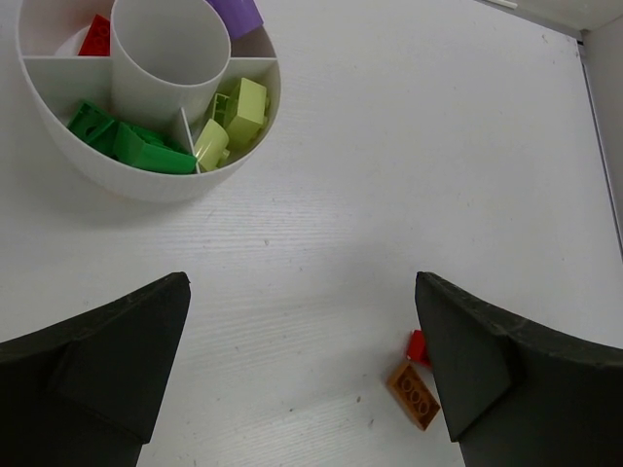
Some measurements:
(1) If a wiper moved rightward across the whole photo, which would it pass later, the red lego at (96, 36) or the lilac lego at (236, 16)?
Solution: the lilac lego
(2) An arrow in the image starts at the lilac lego at (236, 16) and ends at the red lego at (96, 36). Ignoring vertical movement, which way does it point, left or right?
Solution: left
(3) Suppose a toy car drives from the round white cup straight to the photo's left side. Does it have to cross the middle of the photo?
Solution: no
(4) Which side edge, right or left, would the white divided dish at (146, 184) leave the frame through if it took the longest horizontal path out?
Solution: right
(5) If the round white cup were moved across to the opposite side of the gripper, which way would it go in the image, right or left?
Solution: right
